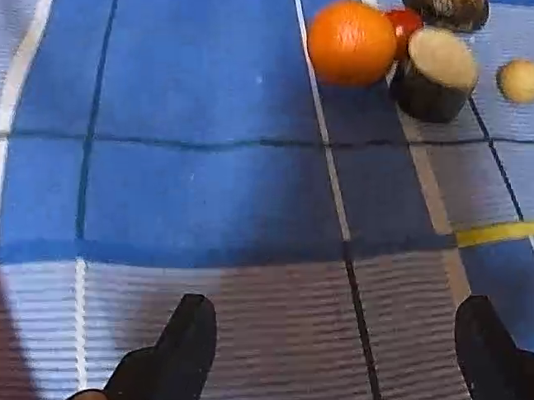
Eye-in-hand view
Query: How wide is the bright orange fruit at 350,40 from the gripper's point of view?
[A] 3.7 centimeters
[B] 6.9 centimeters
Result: A
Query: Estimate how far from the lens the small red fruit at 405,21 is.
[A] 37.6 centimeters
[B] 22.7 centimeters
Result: B
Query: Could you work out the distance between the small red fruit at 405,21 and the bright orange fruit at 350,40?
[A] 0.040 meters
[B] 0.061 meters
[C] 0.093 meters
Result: A
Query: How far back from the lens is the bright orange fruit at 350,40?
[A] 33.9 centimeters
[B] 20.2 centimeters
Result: B
